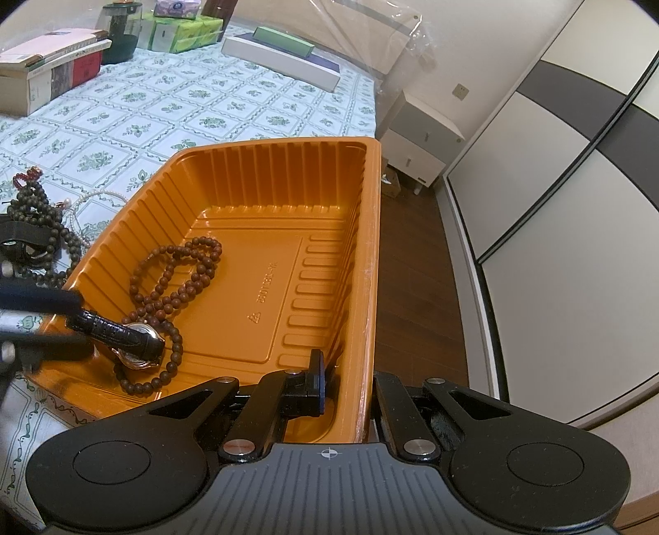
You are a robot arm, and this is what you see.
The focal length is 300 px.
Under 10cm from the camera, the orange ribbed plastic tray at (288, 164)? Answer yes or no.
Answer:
No.
